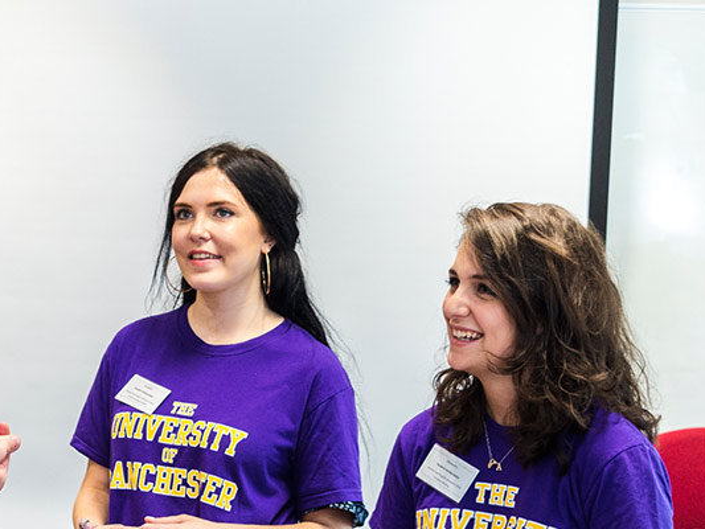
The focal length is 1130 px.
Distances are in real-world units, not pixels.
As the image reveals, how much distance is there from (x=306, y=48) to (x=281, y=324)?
1.18m

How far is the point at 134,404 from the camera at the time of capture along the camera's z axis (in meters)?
1.97

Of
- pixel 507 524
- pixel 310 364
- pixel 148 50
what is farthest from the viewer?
pixel 148 50

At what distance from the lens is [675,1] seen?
10.4 ft

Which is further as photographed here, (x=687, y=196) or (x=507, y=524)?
(x=687, y=196)

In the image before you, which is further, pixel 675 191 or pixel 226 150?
pixel 675 191

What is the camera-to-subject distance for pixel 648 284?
3.19 m

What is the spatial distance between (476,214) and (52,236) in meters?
1.56

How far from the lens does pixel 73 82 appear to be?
3016 millimetres

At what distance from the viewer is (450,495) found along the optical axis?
1740mm

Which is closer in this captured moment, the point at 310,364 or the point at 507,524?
the point at 507,524

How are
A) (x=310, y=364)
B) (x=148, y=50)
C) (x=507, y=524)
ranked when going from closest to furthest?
1. (x=507, y=524)
2. (x=310, y=364)
3. (x=148, y=50)

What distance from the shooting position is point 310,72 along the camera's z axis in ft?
9.99

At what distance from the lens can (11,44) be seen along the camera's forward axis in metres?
3.01

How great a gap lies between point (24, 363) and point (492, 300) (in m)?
1.69

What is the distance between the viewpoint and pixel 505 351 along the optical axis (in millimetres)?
1773

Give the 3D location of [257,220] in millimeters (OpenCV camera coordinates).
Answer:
(-176, -82, 2087)

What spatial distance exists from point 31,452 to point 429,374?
3.65 ft

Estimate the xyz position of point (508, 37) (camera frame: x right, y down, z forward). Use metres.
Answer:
(0.39, -0.59, 3.06)

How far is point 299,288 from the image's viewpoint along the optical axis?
2.13 m

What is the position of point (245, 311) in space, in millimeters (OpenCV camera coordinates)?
(-195, 86, 2053)

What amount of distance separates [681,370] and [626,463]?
1.64 meters

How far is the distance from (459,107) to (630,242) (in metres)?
0.58
